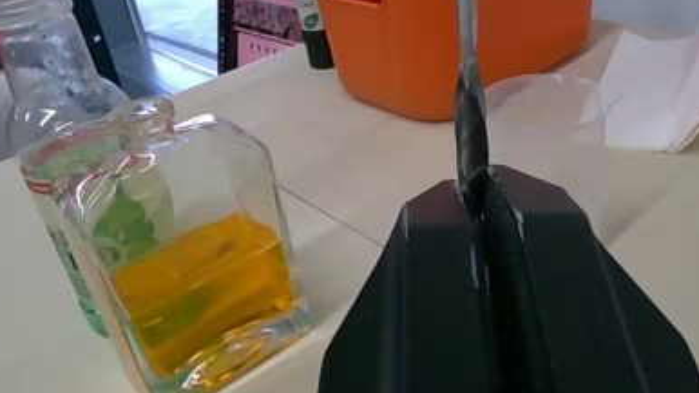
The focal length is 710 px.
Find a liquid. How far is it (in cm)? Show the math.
Pixel: (218, 281)
Opposite edges: (133, 330), (284, 255)
Size in pixels = √((284 − 133)² + (330 − 255)²) = 169 px
Physical size ≈ 7.7 cm
Depth = focal length × physical size ÷ size in pixels = 710 × 7.7 ÷ 169 = 32.3 cm
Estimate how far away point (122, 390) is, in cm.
35.5
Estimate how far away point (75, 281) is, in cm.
37.1
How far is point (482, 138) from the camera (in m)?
0.10
